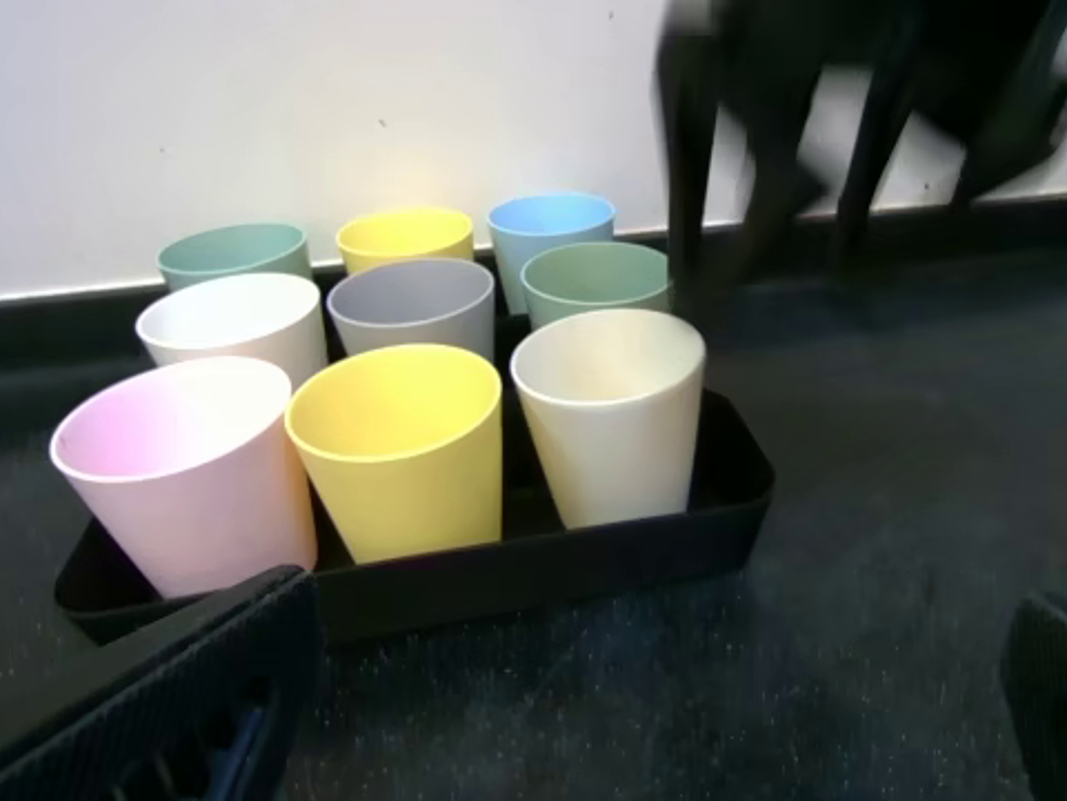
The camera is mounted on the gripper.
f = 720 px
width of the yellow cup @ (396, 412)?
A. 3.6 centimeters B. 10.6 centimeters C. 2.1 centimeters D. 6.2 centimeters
D. 6.2 centimeters
